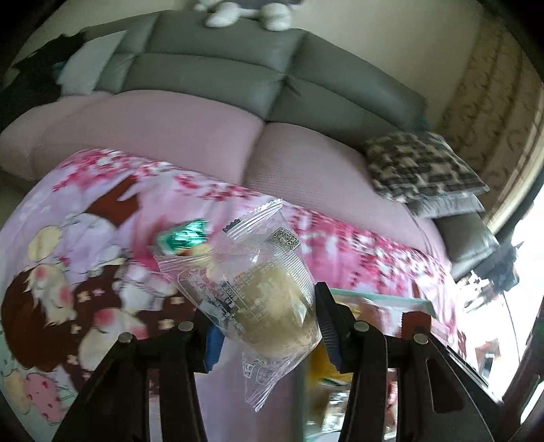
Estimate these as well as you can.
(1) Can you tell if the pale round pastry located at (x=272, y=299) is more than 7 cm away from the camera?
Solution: Yes.
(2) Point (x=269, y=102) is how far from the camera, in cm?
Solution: 78.4 cm.
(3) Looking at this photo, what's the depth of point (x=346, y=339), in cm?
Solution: 7.0 cm.
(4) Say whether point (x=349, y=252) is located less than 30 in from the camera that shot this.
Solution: Yes.
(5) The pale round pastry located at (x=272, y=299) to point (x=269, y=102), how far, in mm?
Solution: 914 mm.
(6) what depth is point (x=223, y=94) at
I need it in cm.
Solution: 72.0 cm.
